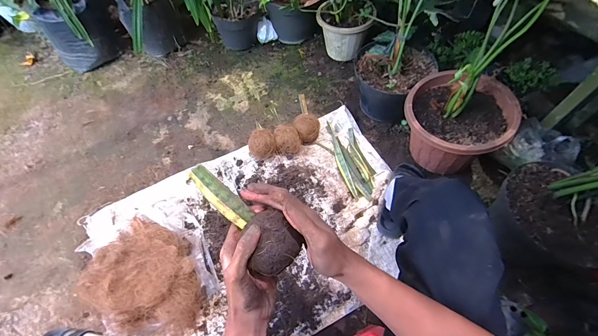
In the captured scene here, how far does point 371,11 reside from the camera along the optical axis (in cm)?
114.1

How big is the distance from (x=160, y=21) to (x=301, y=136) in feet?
2.659

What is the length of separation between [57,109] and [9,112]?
182 millimetres

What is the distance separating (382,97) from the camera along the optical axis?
0.944 m

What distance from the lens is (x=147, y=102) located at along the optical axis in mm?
1178

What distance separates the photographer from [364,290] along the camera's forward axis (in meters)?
0.346

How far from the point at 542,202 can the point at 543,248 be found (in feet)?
0.413

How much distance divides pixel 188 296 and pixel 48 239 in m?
0.521

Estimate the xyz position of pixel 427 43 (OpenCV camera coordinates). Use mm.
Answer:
(598, -579, 1336)

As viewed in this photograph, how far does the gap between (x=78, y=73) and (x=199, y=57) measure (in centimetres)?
52.3

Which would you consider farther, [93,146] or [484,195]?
[93,146]

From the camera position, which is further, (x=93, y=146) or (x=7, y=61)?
(x=7, y=61)

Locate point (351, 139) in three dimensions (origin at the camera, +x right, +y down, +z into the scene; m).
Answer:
(0.192, -0.106, 1.048)

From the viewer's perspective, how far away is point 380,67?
100.8 cm

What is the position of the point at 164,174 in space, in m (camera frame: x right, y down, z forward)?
(-0.471, 0.024, 1.003)

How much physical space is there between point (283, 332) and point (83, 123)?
1.080 m

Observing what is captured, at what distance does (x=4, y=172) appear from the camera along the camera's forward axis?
101.6 centimetres

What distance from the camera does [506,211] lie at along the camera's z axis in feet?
2.295

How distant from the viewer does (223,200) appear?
0.370 metres

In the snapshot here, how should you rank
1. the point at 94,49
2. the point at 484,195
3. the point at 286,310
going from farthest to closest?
the point at 94,49
the point at 484,195
the point at 286,310

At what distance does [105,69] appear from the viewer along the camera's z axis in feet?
4.201

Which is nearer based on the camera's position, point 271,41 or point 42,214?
point 42,214

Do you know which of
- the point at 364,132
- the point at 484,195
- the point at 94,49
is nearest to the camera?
the point at 484,195
